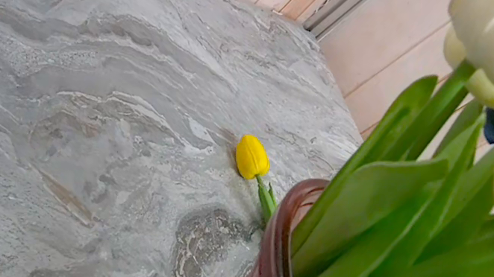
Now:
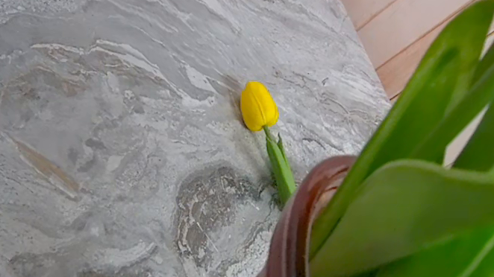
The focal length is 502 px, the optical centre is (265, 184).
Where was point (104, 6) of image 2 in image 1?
[120, 62]
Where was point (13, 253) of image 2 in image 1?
[33, 267]
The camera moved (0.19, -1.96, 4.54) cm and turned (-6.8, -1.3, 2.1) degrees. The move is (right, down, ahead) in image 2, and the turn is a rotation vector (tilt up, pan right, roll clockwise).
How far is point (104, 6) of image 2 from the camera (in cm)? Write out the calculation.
In image 1: (120, 62)
Lens distortion: small, but non-square pixels can throw off triangulation
Depth: about 41.3 cm
